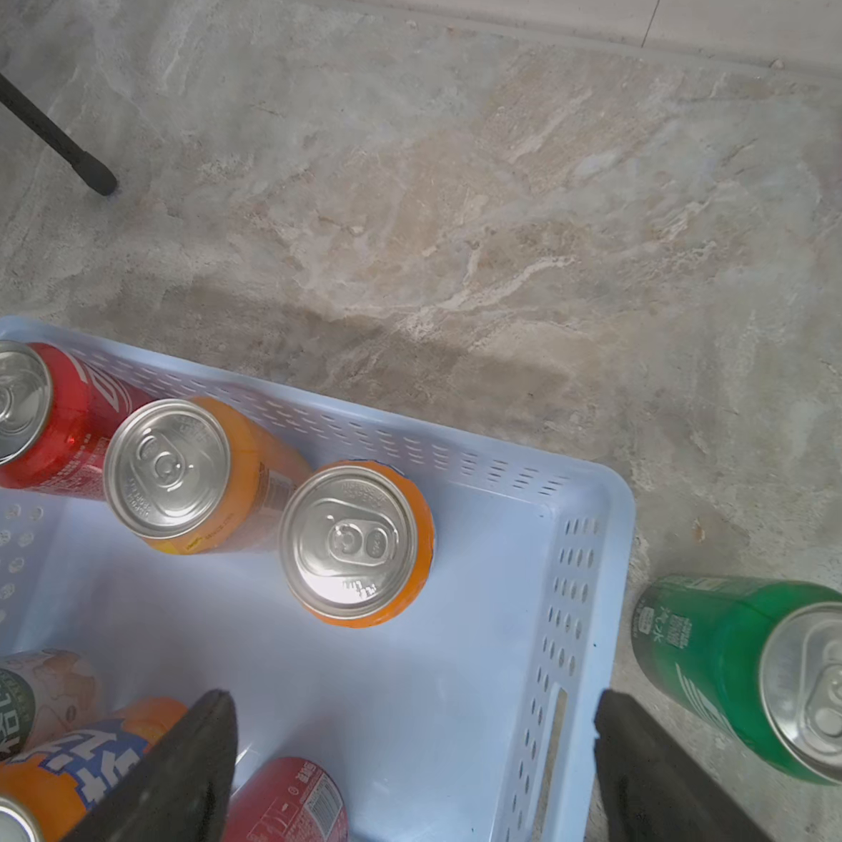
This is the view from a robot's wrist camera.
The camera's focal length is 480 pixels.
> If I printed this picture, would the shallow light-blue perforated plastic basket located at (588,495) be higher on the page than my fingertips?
Yes.
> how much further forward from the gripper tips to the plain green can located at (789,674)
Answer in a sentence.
The fingertips would draw level with the plain green can located at (789,674) after a forward move of 5.4 centimeters.
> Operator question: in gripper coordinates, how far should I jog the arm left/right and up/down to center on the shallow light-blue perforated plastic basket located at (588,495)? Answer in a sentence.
In gripper coordinates, pointing the fingers straight at the shallow light-blue perforated plastic basket located at (588,495) calls for a shift of 8.3 centimeters to the right and 3.8 centimeters down.
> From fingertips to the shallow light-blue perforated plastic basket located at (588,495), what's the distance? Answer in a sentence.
From the fingertips, the distance to the shallow light-blue perforated plastic basket located at (588,495) comes to 16.3 centimeters.
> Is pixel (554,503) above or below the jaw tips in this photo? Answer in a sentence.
In the photo, pixel (554,503) is above the jaw tips.
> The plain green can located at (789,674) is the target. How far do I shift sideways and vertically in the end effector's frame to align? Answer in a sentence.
The sideways and vertical offset from the gripper's axis to the plain green can located at (789,674) is 13.0 centimeters to the right and 5.4 centimeters down.
